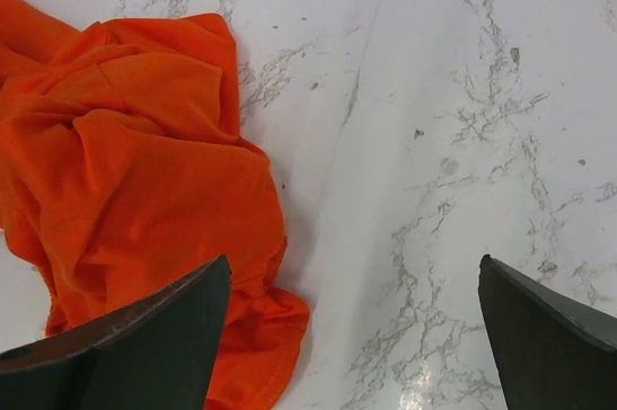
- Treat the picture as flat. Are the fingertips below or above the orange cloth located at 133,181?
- below
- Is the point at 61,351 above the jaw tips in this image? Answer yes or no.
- no
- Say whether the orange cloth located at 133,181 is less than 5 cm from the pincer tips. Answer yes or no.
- no
